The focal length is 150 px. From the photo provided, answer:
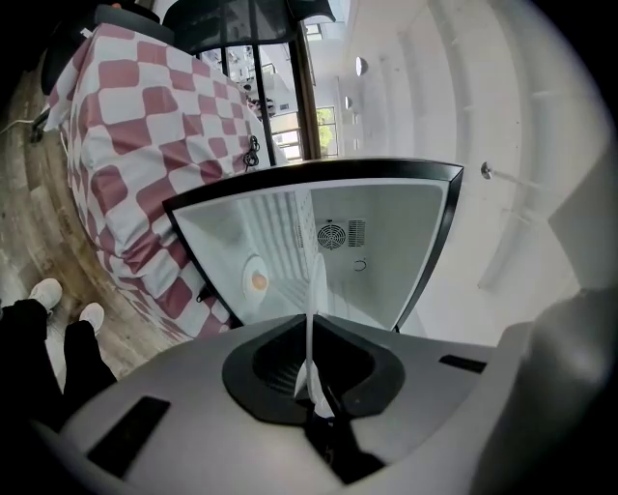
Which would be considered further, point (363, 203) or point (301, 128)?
point (301, 128)

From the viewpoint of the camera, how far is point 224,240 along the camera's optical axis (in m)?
0.32

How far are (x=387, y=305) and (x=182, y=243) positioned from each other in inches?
19.53

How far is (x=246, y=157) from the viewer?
492mm

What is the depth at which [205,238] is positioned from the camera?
262mm

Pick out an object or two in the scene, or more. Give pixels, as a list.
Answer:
- plate (312,300)

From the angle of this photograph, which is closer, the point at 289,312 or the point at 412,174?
the point at 412,174

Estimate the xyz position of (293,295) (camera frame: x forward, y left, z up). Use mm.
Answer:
(479, 53, -167)

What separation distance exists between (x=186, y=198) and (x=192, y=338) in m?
0.32

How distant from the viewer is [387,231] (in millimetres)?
326

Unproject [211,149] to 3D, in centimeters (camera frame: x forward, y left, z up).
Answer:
(32.0, 27.1, 27.2)

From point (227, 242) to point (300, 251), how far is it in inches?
9.05

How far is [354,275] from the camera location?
495 millimetres

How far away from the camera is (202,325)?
0.28 metres

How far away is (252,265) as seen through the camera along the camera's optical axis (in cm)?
42.2

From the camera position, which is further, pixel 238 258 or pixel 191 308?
pixel 238 258

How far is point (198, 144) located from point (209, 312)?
1.413 ft

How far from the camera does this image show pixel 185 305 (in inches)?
9.74
